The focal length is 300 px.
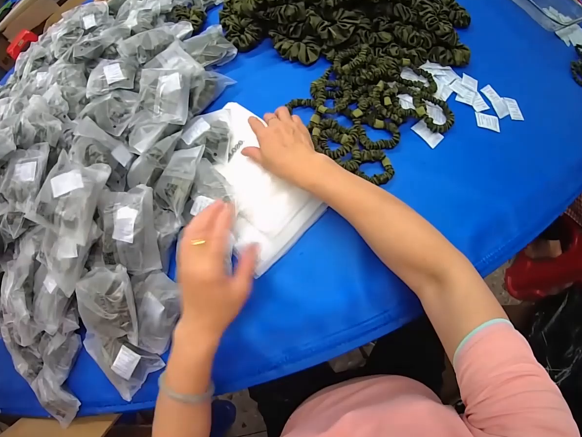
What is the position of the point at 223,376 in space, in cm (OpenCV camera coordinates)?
(-9.1, 23.7, 39.5)

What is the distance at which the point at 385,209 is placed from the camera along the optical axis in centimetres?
31.9

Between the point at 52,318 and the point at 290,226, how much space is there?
406mm

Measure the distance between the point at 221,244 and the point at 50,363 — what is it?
17.51 inches

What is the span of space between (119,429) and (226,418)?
48.7cm

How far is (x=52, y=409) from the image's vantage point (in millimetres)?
361

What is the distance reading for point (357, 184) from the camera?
0.345 meters

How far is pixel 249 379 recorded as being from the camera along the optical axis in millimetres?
387

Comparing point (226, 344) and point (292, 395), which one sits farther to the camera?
point (292, 395)

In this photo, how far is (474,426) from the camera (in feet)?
0.556

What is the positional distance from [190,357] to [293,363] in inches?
5.92

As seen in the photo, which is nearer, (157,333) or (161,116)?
(157,333)

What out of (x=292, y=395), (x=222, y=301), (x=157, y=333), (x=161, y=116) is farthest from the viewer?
(x=292, y=395)

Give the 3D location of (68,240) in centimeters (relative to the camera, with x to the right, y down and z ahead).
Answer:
(-30.4, 3.1, 32.9)

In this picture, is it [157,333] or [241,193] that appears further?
[241,193]

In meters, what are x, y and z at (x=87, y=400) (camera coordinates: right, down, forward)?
(-0.363, 0.351, 0.389)

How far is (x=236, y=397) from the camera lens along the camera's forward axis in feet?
3.442

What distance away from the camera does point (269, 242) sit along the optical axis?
0.427 m

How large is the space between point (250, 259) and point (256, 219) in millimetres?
123

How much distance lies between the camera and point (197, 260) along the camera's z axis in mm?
297

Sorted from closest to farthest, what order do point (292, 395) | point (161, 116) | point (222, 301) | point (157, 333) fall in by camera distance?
point (222, 301)
point (157, 333)
point (161, 116)
point (292, 395)

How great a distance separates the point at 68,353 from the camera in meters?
0.393

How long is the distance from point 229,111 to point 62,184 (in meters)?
0.296
